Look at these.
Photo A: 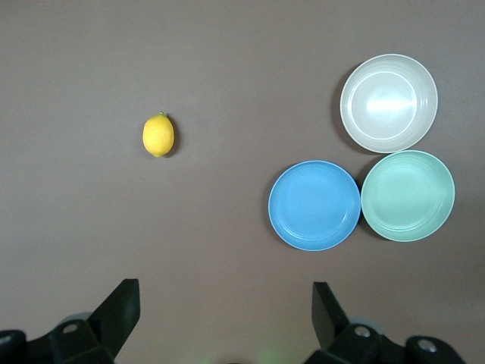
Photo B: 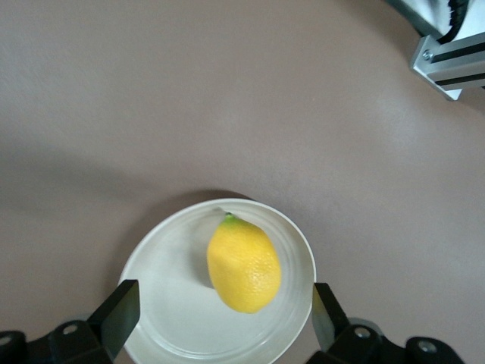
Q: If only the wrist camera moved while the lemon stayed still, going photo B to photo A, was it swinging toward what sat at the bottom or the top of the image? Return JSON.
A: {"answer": "the bottom"}
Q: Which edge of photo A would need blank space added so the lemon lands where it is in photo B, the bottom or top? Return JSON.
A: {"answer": "top"}
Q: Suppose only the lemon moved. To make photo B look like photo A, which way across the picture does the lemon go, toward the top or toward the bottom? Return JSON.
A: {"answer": "toward the top"}
